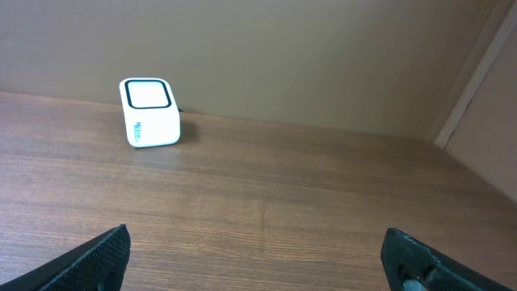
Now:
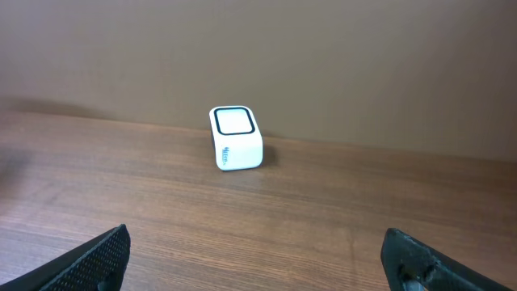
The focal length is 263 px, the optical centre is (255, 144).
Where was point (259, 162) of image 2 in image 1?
[176, 139]
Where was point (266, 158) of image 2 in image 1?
[183, 134]
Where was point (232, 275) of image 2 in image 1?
[136, 254]
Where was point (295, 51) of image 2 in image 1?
[215, 23]
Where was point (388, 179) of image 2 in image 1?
[302, 153]
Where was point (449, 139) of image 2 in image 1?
[355, 117]
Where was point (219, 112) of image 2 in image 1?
[131, 84]
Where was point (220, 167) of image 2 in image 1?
[132, 144]
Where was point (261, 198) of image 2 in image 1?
[176, 175]
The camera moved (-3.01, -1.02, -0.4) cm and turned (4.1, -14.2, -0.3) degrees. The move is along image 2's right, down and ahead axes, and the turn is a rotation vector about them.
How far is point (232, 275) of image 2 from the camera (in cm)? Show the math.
In image 1: (136, 254)
Lens distortion: small
Without the rotation = (136, 254) rotated by (-4.1, 14.2, 0.3) degrees = (205, 267)
Shift in x = 205 - 232 = -27 px
Pixels from centre = 205 - 255 = -50 px
Depth = (focal length × move right - pixels from centre × move ahead) / shift = (263 × (-3.01) - (-50) × (-0.4)) / (-27) = (-791.63 - 20) / (-27) = -811.63 / (-27) = 30.1 cm
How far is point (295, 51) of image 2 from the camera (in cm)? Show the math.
In image 1: (215, 23)
Lens distortion: small
Without the rotation = (215, 23) rotated by (-4.1, 14.2, 0.3) degrees = (281, 46)
Shift in x = 281 - 295 = -14 px
Pixels from centre = 281 - 255 = 26 px
Depth = (focal length × move right - pixels from centre × move ahead) / shift = (263 × (-3.01) - 26 × (-0.4)) / (-14) = (-791.63 - (-10.4)) / (-14) = -781.23 / (-14) = 55.8 cm
